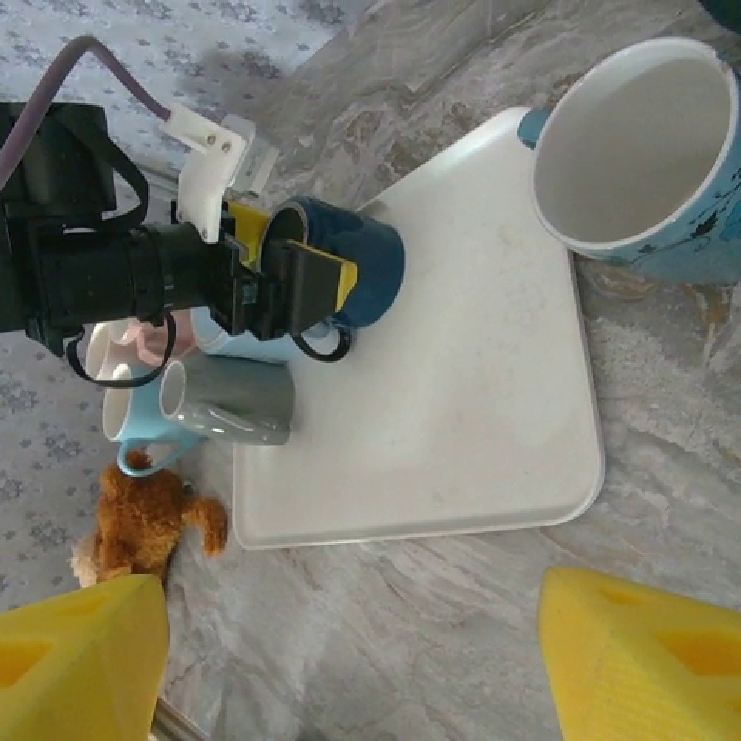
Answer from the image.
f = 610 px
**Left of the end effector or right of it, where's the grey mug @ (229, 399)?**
Left

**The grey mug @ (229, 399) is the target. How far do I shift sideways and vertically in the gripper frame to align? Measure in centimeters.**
10.0 centimetres left, then 17.0 centimetres down

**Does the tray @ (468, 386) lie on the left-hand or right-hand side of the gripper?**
Right

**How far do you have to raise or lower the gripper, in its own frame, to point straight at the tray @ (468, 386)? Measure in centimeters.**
10.7 centimetres down

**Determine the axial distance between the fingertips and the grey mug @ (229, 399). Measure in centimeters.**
38.9 centimetres

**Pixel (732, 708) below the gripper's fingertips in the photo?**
Yes

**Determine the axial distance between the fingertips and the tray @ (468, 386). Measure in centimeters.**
28.6 centimetres

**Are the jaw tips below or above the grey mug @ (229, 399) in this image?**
Below

